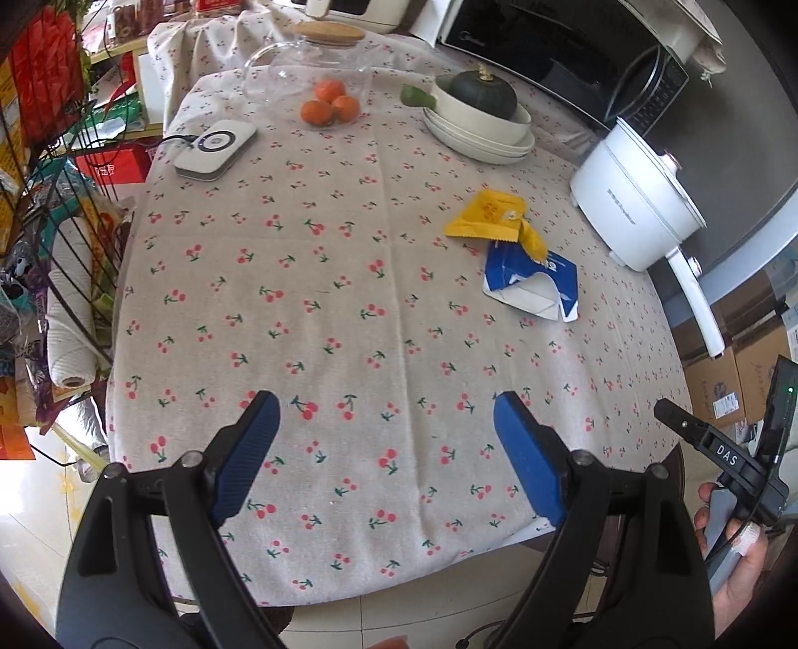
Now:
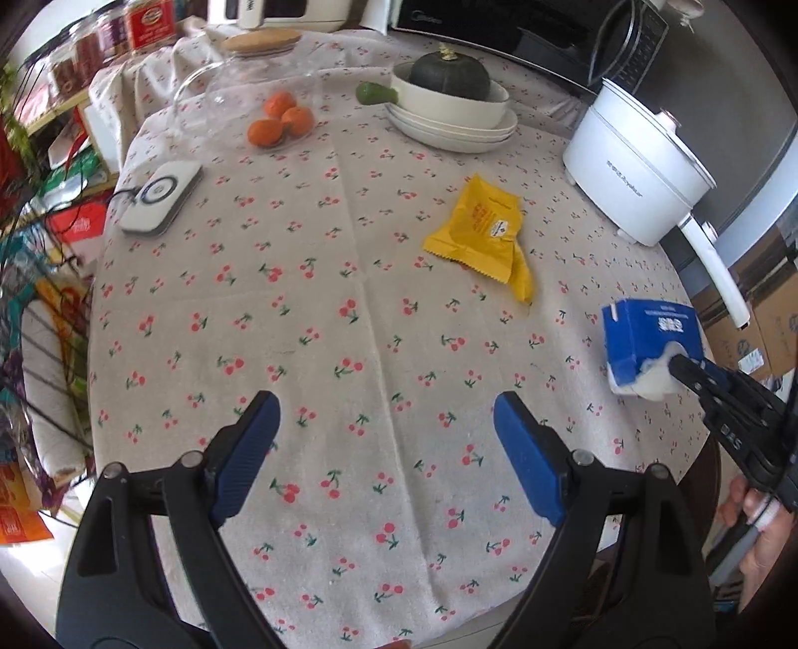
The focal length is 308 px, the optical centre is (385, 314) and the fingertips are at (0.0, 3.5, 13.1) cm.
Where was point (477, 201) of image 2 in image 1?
[490, 203]
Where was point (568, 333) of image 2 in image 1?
[553, 322]
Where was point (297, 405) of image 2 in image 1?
[326, 335]
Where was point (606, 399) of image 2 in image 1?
[581, 383]
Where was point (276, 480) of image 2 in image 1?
[298, 397]
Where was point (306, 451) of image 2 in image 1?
[329, 374]
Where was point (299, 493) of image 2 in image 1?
[316, 412]
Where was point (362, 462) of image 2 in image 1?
[375, 391]
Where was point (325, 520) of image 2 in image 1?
[336, 439]
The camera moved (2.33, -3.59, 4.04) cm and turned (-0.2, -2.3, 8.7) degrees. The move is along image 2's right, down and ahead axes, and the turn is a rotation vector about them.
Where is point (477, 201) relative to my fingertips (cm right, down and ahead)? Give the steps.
Same point in image 1: (490, 203)
Lens distortion: too large to triangulate
Estimated depth: about 27.4 cm
Right of the camera: about 8.8 cm
Down from the camera: about -10.9 cm
From the fingertips = (right, down, depth) - fingertips = (8.8, -10.9, 27.4) - (0.0, 3.5, 13.1) = (8.8, -14.4, 14.3) cm
Between the fingers? no
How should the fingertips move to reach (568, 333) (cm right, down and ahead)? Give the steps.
Same point in image 1: (553, 322)
Lens distortion: too large to triangulate
Estimated depth: about 23.1 cm
Right of the camera: about 15.7 cm
Down from the camera: about 1.6 cm
From the fingertips = (right, down, depth) - fingertips = (15.7, 1.6, 23.1) - (0.0, 3.5, 13.1) = (15.7, -1.9, 10.0) cm
Between the fingers? no
